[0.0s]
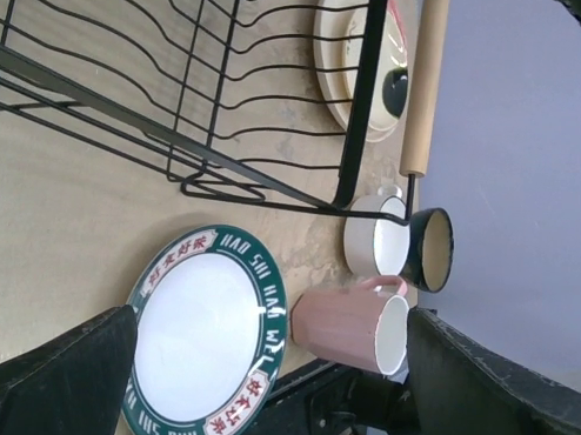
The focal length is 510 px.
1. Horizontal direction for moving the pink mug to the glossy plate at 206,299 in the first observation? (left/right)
left
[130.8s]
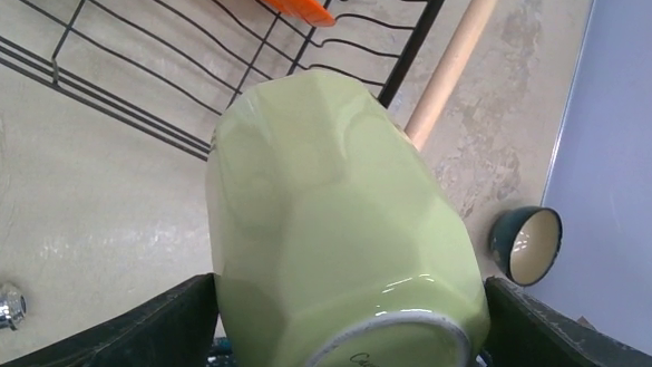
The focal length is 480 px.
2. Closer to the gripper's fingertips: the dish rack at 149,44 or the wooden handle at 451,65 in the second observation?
wooden handle
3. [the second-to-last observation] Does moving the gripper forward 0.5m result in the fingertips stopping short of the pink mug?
nope
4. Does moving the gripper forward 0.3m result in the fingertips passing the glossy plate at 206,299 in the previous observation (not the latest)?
yep
